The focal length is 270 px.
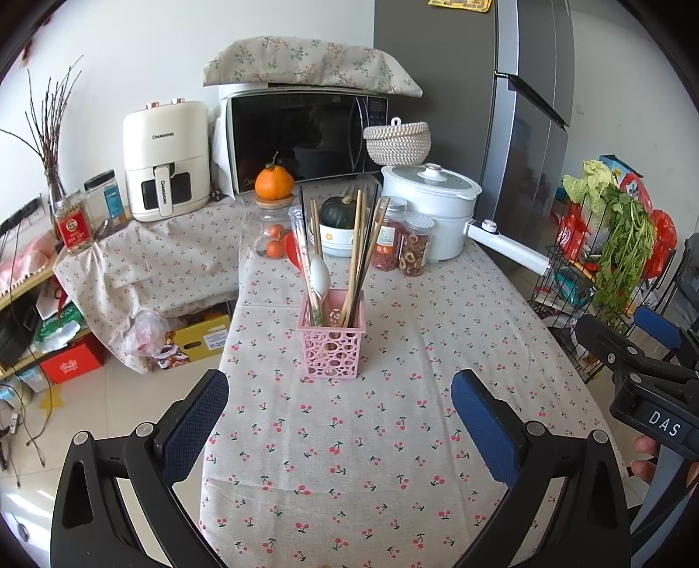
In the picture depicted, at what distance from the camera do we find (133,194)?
0.475 metres

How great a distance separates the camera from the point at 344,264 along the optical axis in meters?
0.569

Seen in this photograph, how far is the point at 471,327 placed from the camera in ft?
1.439

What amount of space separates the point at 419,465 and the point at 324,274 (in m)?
0.256

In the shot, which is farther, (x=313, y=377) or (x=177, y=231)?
(x=177, y=231)

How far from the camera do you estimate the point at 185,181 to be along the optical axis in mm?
528

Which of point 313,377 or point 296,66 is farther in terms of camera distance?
point 296,66

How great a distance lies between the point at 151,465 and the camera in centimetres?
4.8

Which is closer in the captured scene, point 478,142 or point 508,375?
point 508,375

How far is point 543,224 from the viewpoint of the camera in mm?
1154

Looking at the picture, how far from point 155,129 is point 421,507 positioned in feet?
2.658

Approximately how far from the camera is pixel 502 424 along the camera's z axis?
6.8 centimetres

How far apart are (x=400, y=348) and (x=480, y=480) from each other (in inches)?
9.10

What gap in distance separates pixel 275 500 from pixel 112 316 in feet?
2.157

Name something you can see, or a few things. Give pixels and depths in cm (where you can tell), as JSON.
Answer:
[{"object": "white spoon", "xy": [319, 273], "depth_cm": 31.5}, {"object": "orange", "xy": [273, 185], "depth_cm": 49.3}, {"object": "red utensil", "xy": [295, 251]}, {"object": "pink perforated utensil holder", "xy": [332, 338], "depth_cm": 30.6}, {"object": "cherry-print tablecloth", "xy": [393, 437], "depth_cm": 28.7}]

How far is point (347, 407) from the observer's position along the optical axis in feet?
1.050

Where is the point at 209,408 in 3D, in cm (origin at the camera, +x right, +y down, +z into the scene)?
(-5.0, 4.3, 8.7)

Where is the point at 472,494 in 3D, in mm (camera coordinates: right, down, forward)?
(149, 228, 216)
